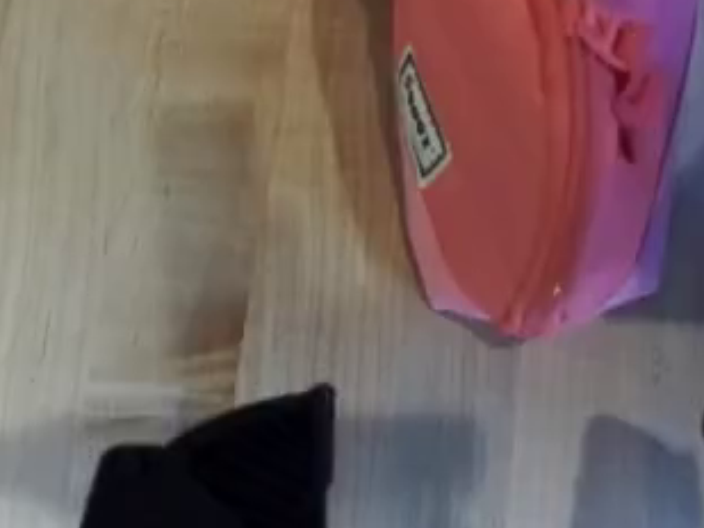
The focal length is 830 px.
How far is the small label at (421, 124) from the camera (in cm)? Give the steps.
Physical size ≈ 3.8 cm
Endpoints: (403, 57), (436, 175)
Size in the image = √((436 - 403)² + (175 - 57)²) = 123 px
Depth = focal length × physical size / size in the image = 830 × 3.8 / 123 = 25.6 cm
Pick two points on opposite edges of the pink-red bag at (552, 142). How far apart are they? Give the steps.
Physical size ≈ 7.6 cm
Endpoints: (402, 142), (668, 142)
Size in the image = 668 - 402 = 266 px
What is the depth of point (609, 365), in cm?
27.9
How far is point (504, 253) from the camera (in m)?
0.229
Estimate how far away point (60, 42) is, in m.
0.276
